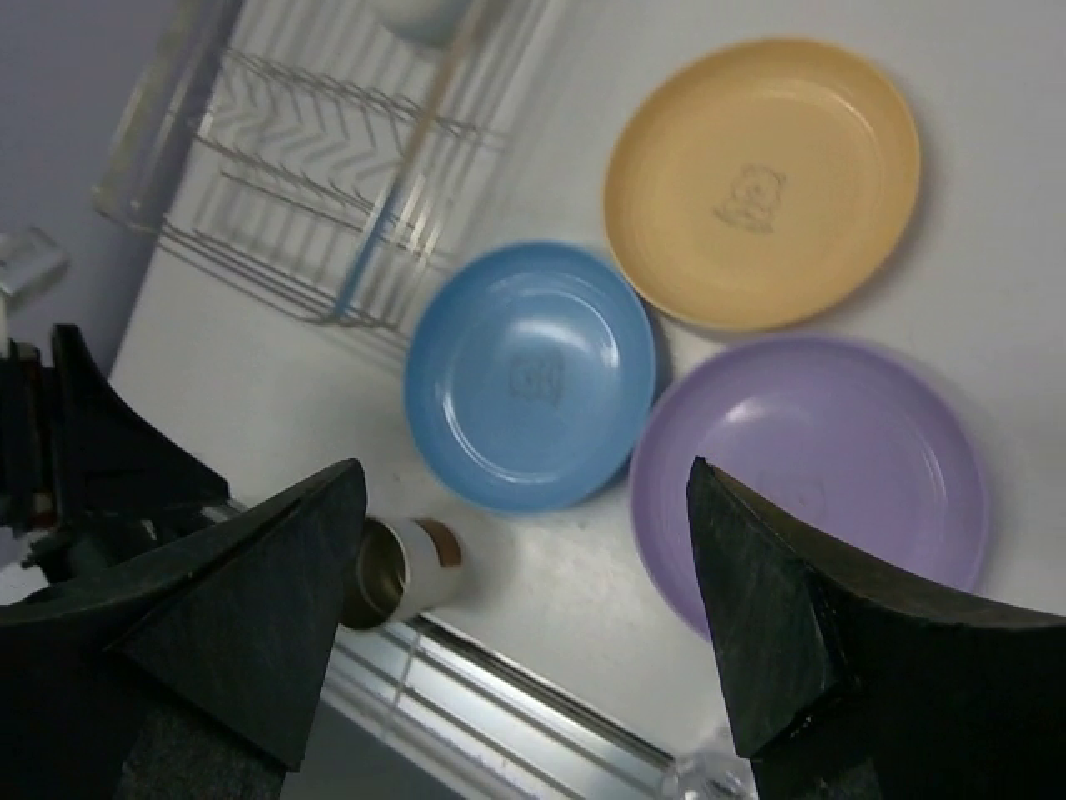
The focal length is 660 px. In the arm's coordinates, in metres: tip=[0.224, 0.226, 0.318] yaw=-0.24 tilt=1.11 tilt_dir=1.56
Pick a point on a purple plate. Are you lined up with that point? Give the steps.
Purple plate: pixel (826, 425)
Where the gripper would land if it went straight down: (740, 507)
Error right in the image ≈ 0.056 m
Error up in the image ≈ 0.050 m
Image right, in the arm's axes = (cos(yaw), sin(yaw)) = (cos(-0.24), sin(-0.24)) = (0.971, -0.238)
Image up, in the arm's axes = (-sin(yaw), cos(yaw)) = (0.238, 0.971)
Move = error right · image right + error up · image up = 0.056 · (0.971, -0.238) + 0.050 · (0.238, 0.971) = (0.066, 0.035) m
Target = tip + move = (0.224, 0.226) + (0.066, 0.035) = (0.290, 0.261) m
Distance to move = √(0.066² + 0.035²) = 0.075 m
Lined up (within 0.02 m)? 0.075 ≥ 0.02, so no
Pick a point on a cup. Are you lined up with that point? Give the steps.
Cup: pixel (383, 582)
Where the gripper would land if it went straight down: (740, 507)
Error right in the image ≈ -0.254 m
Error up in the image ≈ -0.055 m
Image right, in the arm's axes = (cos(yaw), sin(yaw)) = (cos(-0.24), sin(-0.24)) = (0.971, -0.238)
Image up, in the arm's axes = (-sin(yaw), cos(yaw)) = (0.238, 0.971)
Move = error right · image right + error up · image up = -0.254 · (0.971, -0.238) + (-0.055) · (0.238, 0.971) = (-0.260, 0.007) m
Target = tip + move = (0.224, 0.226) + (-0.260, 0.007) = (-0.036, 0.233) m
Distance to move = √((-0.260)² + 0.007²) = 0.260 m
Lined up (within 0.02 m)? 0.260 ≥ 0.02, so no
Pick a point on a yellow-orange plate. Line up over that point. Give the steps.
Yellow-orange plate: pixel (760, 190)
Where the gripper would land if it went straight down: (740, 507)
Error right in the image ≈ 0.025 m
Error up in the image ≈ 0.213 m
Image right, in the arm's axes = (cos(yaw), sin(yaw)) = (cos(-0.24), sin(-0.24)) = (0.971, -0.238)
Image up, in the arm's axes = (-sin(yaw), cos(yaw)) = (0.238, 0.971)
Move = error right · image right + error up · image up = 0.025 · (0.971, -0.238) + 0.213 · (0.238, 0.971) = (0.075, 0.201) m
Target = tip + move = (0.224, 0.226) + (0.075, 0.201) = (0.299, 0.427) m
Distance to move = √(0.075² + 0.201²) = 0.215 m
Lined up to begin with (within 0.02 m)? 0.215 ≥ 0.02, so no
